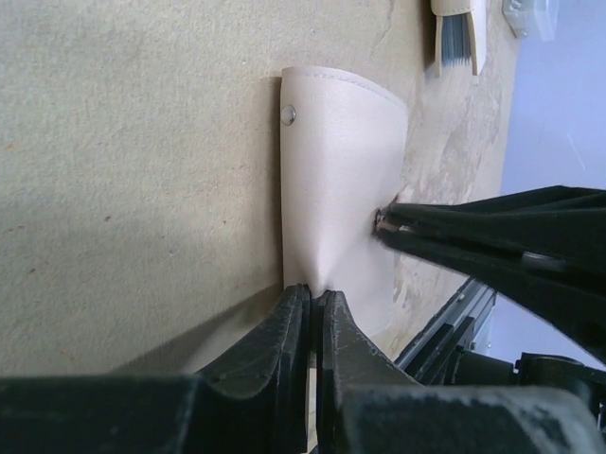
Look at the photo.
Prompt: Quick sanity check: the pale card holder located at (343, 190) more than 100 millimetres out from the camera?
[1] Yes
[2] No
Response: 1

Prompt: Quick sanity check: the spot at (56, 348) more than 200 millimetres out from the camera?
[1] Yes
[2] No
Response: 2

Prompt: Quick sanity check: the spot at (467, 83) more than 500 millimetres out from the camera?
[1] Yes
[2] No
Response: 2

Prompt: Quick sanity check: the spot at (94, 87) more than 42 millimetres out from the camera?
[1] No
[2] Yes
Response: 2

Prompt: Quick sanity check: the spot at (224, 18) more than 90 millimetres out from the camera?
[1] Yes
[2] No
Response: 1

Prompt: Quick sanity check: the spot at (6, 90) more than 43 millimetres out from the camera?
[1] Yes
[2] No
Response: 1

